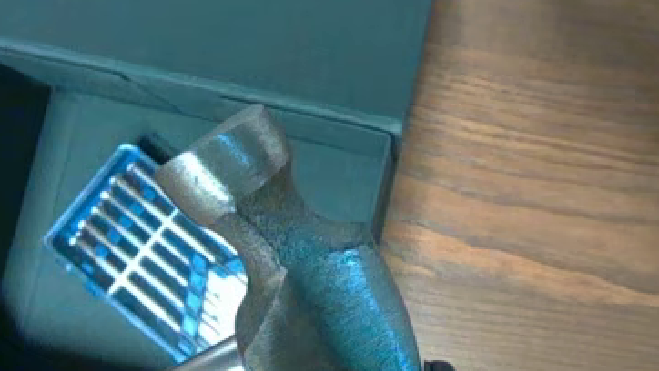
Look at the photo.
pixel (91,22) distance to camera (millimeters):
279
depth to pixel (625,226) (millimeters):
311
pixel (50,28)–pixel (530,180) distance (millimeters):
247
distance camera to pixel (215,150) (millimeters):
81
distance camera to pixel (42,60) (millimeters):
274
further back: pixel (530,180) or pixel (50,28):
pixel (530,180)
